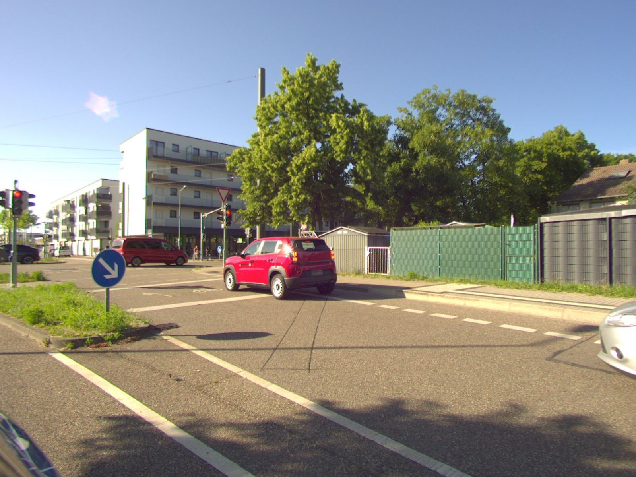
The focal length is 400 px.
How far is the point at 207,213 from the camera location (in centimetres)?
5689

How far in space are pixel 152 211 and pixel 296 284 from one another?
46840 millimetres

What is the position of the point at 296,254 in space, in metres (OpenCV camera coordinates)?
(-0.52, 0.38, 9.76)

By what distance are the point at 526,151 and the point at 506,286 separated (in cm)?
2910

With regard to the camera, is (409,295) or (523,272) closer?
(409,295)

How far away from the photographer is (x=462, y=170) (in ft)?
94.2

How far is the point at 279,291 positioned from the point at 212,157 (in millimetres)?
48742

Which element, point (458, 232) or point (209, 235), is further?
point (209, 235)

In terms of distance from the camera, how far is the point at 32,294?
9.68m

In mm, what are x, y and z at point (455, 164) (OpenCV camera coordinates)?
(9177, -4807, 26150)

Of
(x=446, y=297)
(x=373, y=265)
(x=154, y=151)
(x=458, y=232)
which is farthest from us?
(x=154, y=151)

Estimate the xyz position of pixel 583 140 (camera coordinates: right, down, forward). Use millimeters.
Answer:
(30429, -10981, 44516)

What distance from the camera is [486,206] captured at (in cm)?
2711

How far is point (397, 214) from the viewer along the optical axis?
25.8 m

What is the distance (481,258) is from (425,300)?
3.74 meters

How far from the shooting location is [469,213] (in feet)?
89.1

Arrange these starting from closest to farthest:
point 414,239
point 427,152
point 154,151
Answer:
point 414,239 → point 427,152 → point 154,151

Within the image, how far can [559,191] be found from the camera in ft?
112

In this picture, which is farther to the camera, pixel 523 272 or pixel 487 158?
pixel 487 158

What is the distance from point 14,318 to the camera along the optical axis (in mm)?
7155

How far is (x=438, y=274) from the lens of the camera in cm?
1297

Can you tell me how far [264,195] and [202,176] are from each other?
124 ft

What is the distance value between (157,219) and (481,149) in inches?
1605
